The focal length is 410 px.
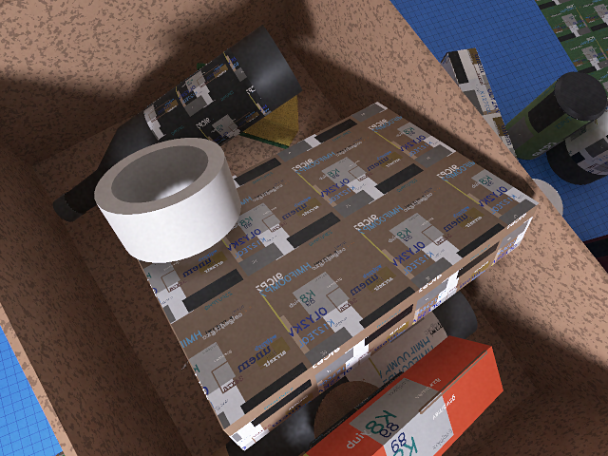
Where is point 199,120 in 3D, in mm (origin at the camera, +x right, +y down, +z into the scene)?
(-105, -108, 408)

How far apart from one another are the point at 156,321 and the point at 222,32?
1.216 feet

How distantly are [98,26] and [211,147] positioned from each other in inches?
8.08

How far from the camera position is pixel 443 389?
0.295 metres

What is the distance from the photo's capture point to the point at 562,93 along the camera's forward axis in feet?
1.585

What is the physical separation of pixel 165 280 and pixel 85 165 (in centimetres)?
31.2

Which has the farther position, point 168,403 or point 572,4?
point 572,4

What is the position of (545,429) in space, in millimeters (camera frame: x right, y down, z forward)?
(253, 211, 428)

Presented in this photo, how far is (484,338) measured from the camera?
523 millimetres

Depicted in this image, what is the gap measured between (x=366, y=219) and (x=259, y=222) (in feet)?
0.288

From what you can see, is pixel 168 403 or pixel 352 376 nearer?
pixel 352 376

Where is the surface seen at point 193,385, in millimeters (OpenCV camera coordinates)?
(-130, 185, 482)

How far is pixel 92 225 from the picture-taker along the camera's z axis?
51.8 cm

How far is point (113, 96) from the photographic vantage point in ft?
1.660

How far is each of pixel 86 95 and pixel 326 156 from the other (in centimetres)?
30.4

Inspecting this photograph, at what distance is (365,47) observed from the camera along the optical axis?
43.7cm

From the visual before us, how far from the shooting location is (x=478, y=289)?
506mm

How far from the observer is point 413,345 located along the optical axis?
42.8 cm

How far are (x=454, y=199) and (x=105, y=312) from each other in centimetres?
39.6

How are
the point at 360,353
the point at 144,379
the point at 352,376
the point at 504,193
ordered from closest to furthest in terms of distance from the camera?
1. the point at 360,353
2. the point at 504,193
3. the point at 352,376
4. the point at 144,379

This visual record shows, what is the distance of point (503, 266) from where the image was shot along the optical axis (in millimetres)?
433

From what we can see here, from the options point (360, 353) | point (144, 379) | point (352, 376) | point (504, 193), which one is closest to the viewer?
point (360, 353)

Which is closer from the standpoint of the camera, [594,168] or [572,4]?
[594,168]
